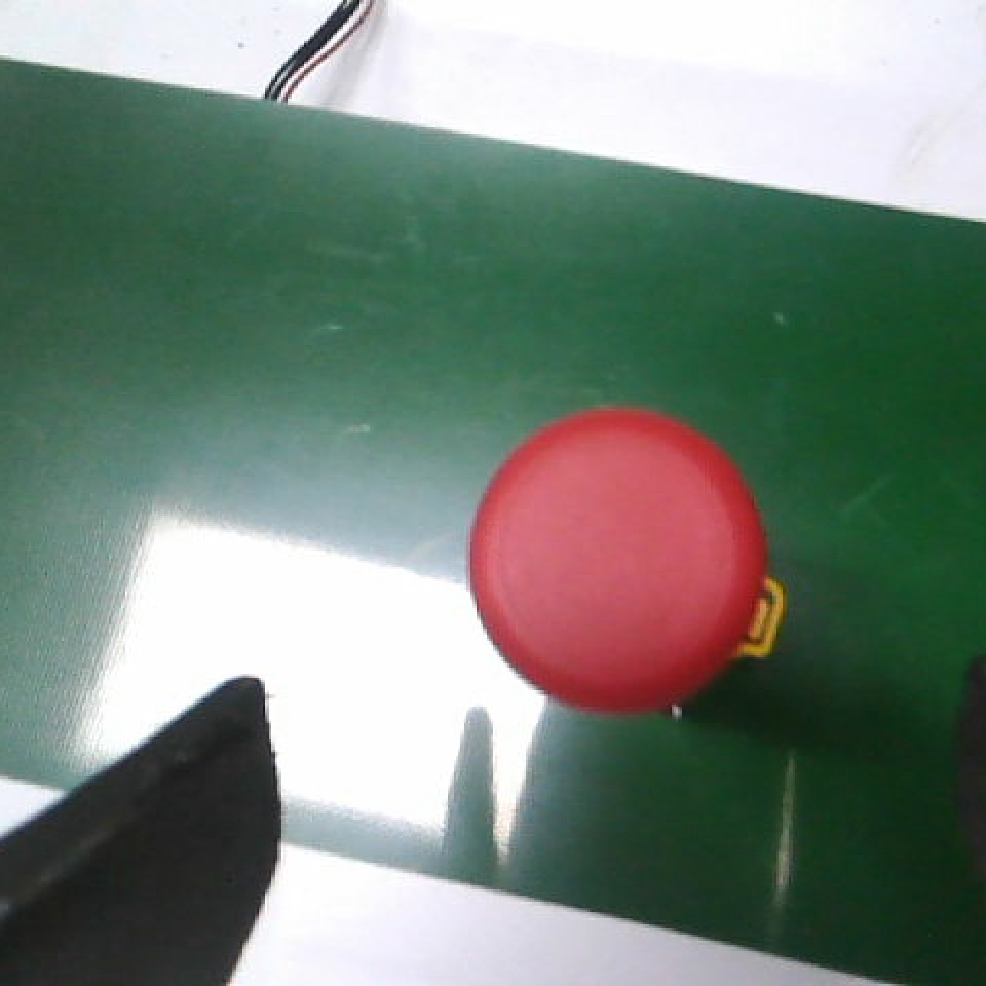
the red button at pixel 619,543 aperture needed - 0.03 metres
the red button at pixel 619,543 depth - 0.11 metres
